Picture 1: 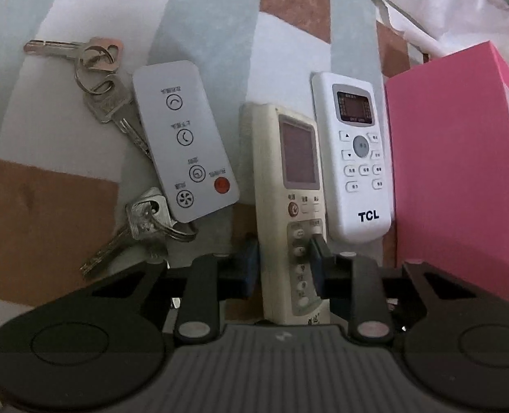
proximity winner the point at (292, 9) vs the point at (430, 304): The point at (430, 304).
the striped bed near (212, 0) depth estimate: 16.8 centimeters.
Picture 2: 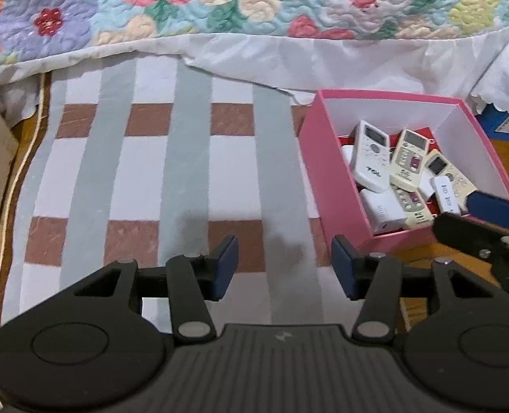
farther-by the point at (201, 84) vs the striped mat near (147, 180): 7.6 centimeters.
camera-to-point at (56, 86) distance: 42.2 centimeters.
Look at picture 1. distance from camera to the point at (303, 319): 15.1 centimeters.
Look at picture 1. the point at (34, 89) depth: 11.9 centimeters.
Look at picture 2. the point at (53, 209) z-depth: 36.8 centimeters.
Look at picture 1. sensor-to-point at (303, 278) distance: 15.3 centimeters.
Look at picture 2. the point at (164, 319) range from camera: 32.8 centimeters.
